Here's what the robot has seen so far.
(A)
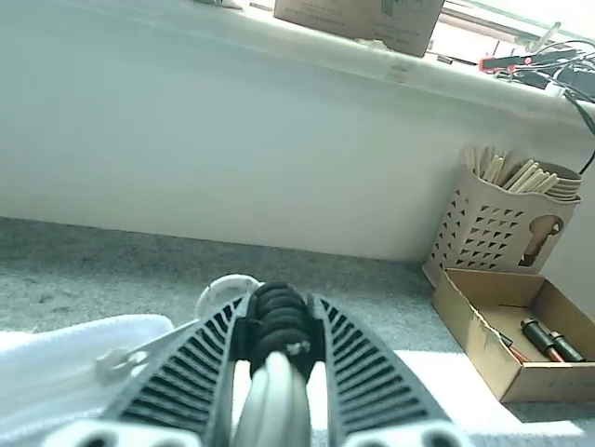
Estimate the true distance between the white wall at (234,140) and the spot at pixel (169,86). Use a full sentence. In the real scene, the white wall at (234,140) and the spot at pixel (169,86) are separated by 3.4 inches, point to point.
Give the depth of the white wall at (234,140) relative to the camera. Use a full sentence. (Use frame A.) The depth of the white wall at (234,140) is 18.8 inches.
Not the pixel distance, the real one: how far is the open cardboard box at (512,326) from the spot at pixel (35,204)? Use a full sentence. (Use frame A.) The direct distance between the open cardboard box at (512,326) and the spot at pixel (35,204) works out to 22.6 inches.
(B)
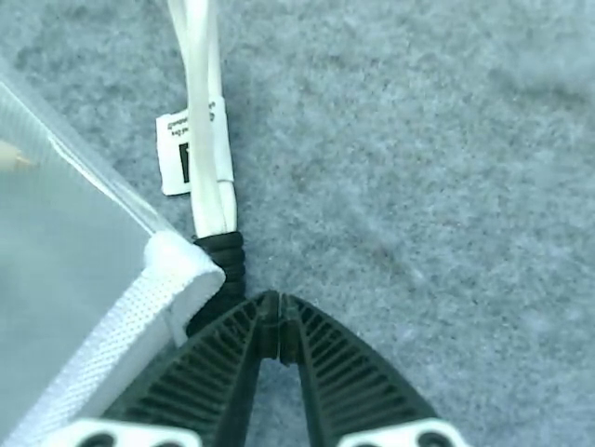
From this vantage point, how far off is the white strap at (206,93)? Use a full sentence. The camera is separated from the white strap at (206,93) by 5.3 inches.
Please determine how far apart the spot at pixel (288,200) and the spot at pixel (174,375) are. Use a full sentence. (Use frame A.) The distance of the spot at pixel (288,200) from the spot at pixel (174,375) is about 17.3 inches.
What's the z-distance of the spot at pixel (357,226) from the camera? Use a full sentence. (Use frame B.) By my estimate, the spot at pixel (357,226) is 5.4 inches from the camera.
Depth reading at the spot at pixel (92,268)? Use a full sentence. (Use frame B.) From the lens, the spot at pixel (92,268) is about 5.4 inches away.
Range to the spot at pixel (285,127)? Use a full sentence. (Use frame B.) The camera sees the spot at pixel (285,127) at a depth of 5.7 inches.
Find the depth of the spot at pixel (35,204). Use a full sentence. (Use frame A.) From the lens, the spot at pixel (35,204) is about 18.7 inches away.
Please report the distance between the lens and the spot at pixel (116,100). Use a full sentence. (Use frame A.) The camera is separated from the spot at pixel (116,100) by 17.2 inches.
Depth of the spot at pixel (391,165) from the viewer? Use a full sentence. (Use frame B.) The camera sees the spot at pixel (391,165) at a depth of 5.6 inches.
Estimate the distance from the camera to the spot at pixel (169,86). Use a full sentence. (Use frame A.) The estimated depth of the spot at pixel (169,86) from the camera is 17.3 inches.
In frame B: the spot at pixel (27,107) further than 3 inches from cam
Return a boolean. true
